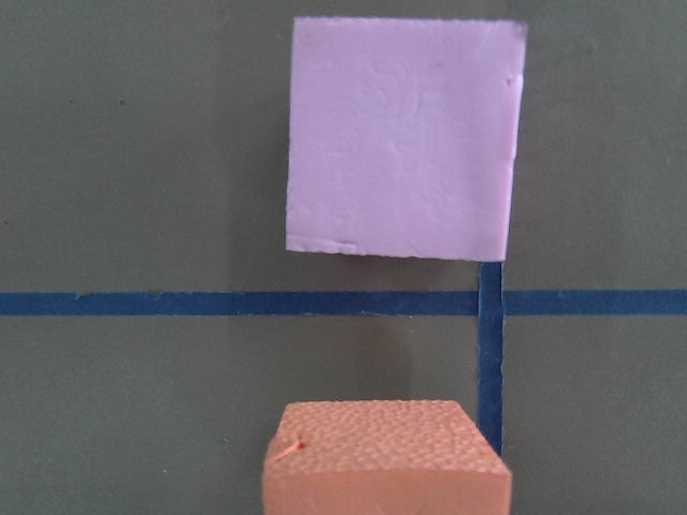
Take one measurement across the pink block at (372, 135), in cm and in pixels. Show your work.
Real span ≈ 5.9 cm
Edges: (290, 133), (515, 141)
Span in pixels = √((515 - 290)² + (141 - 133)²) = 225 px
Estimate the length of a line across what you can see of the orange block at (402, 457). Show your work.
Real span ≈ 5.5 cm
Edges: (266, 457), (498, 457)
Span in pixels = 498 - 266 = 232 px
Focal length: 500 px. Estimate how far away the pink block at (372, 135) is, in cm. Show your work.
Distance = focal length × real span / span in pixels = 500 × 5.9 / 225 = 13.1 cm
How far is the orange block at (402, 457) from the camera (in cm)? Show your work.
Distance = focal length × real span / span in pixels = 500 × 5.5 / 232 = 11.9 cm
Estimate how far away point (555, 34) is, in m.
0.18
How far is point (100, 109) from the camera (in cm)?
19.6
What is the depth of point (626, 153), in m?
0.18
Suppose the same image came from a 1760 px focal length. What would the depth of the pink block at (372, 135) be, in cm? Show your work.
Distance = focal length × real span / span in pixels = 1760 × 5.9 / 225 = 46.2 cm
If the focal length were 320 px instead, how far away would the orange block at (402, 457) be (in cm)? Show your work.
Distance = focal length × real span / span in pixels = 320 × 5.5 / 232 = 7.6 cm
